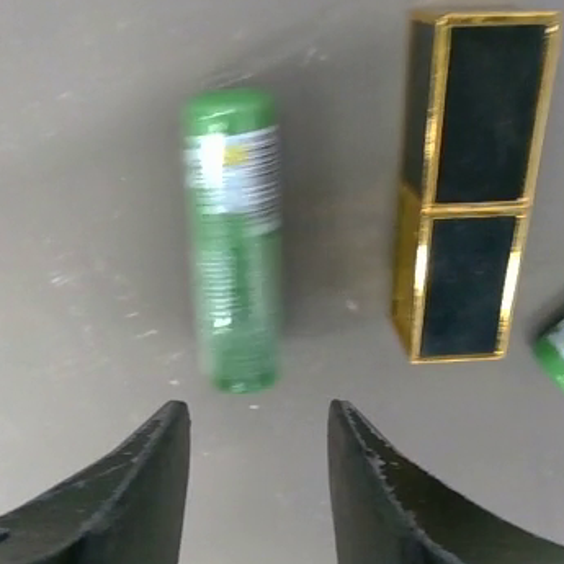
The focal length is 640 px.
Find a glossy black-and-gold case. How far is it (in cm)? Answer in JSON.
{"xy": [479, 77], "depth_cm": 12.1}
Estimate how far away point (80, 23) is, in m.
0.131
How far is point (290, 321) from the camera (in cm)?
16.8
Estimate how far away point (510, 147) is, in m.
0.128
